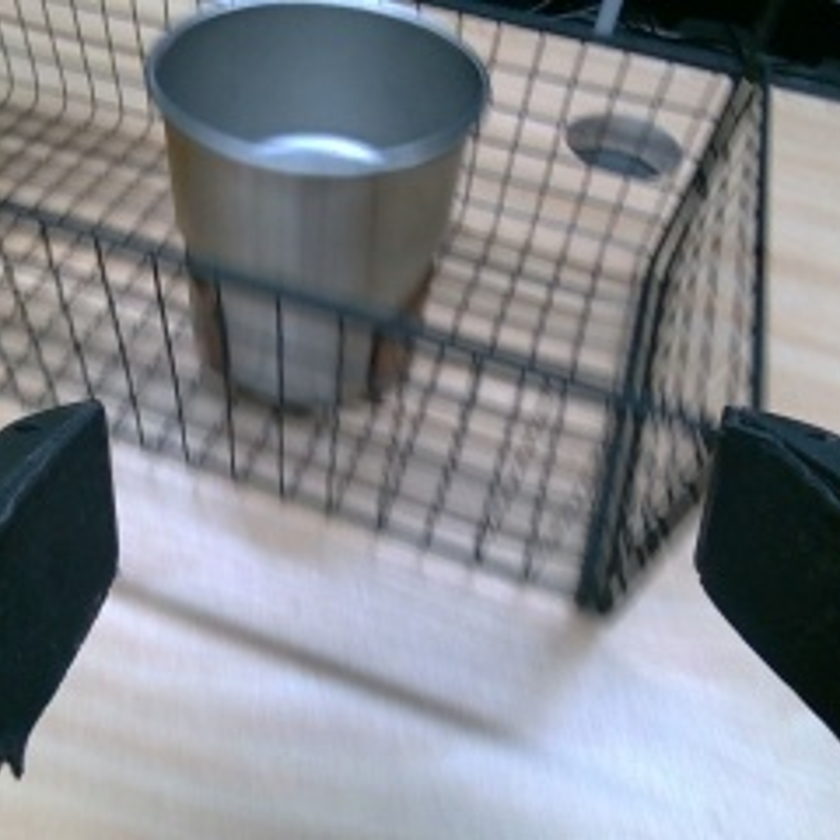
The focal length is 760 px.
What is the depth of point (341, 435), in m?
0.22
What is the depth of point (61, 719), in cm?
16.7
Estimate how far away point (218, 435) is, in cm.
21.6
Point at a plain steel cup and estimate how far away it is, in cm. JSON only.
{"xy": [316, 96], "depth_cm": 22.6}
